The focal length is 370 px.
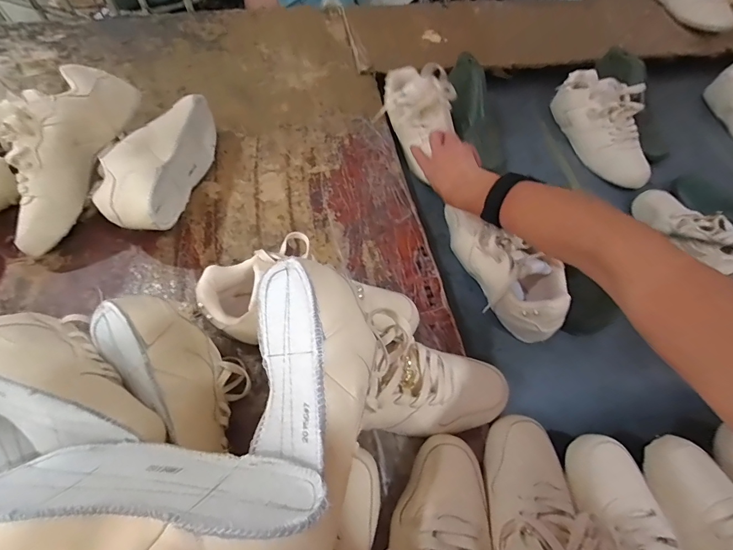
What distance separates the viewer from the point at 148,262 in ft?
1.681

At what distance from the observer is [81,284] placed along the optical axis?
0.495m

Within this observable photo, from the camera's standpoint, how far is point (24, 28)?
0.798 m

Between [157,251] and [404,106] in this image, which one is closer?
[157,251]

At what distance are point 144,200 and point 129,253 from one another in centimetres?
11.0

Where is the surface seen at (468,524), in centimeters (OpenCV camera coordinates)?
(8.9, 21.6, 32.2)

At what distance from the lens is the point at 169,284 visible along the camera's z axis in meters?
0.491

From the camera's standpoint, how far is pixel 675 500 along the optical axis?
0.364 m

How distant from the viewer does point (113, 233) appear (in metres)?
0.536

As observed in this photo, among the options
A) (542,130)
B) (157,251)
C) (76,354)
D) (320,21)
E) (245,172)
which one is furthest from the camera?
(320,21)

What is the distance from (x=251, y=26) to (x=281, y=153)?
16.21 inches

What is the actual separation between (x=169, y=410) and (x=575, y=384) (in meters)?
0.482

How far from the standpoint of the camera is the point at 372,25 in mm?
851

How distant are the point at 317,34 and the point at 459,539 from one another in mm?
922

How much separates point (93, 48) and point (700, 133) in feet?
4.167

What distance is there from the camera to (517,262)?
1.558ft

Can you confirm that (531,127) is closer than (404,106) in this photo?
No

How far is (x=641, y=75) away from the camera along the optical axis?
73.3 cm

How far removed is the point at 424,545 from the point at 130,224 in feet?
1.549

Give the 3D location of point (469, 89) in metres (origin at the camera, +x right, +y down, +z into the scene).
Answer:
(0.186, -0.337, 0.671)

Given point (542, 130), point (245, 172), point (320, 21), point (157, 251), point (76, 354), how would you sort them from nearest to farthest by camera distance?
1. point (76, 354)
2. point (157, 251)
3. point (245, 172)
4. point (542, 130)
5. point (320, 21)

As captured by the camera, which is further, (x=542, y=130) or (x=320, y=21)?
(x=320, y=21)

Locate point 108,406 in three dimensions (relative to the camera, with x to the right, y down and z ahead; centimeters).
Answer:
(-20.6, 10.6, 30.1)
